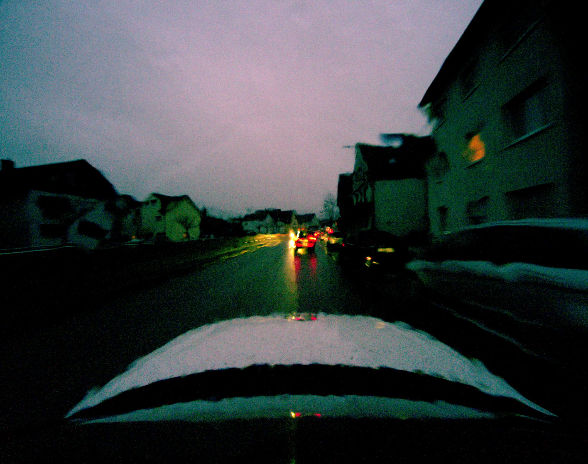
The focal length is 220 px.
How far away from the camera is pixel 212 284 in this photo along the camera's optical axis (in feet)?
21.5

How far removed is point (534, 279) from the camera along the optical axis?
6.97 ft

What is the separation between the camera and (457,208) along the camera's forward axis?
9881 millimetres

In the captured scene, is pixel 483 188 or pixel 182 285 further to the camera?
pixel 483 188

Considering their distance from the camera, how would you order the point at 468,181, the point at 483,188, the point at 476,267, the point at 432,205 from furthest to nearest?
the point at 432,205
the point at 468,181
the point at 483,188
the point at 476,267

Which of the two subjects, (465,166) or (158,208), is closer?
(465,166)

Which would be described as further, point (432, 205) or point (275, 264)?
point (432, 205)

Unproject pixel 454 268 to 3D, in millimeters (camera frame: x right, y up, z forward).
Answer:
(2246, -540, 3169)

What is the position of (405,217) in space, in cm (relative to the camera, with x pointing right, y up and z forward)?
(893, 107, 1833)

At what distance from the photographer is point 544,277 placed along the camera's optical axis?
6.71ft

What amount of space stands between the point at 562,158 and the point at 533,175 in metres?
0.82

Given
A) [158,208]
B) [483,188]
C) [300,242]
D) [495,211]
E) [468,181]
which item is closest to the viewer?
[495,211]

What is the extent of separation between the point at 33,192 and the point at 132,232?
19.7m

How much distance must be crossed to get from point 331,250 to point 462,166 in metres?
9.56

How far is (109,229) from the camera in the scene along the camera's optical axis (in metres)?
27.8

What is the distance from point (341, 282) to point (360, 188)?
57.0 feet

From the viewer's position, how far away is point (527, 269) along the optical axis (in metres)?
2.19

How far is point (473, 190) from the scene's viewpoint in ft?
28.4

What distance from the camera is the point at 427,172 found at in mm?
13046

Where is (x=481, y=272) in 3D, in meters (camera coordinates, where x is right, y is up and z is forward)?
(2.26, -0.51, 2.71)

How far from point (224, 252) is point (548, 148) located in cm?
1502

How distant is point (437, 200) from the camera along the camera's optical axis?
1196cm

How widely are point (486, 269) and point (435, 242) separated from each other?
4.11 ft
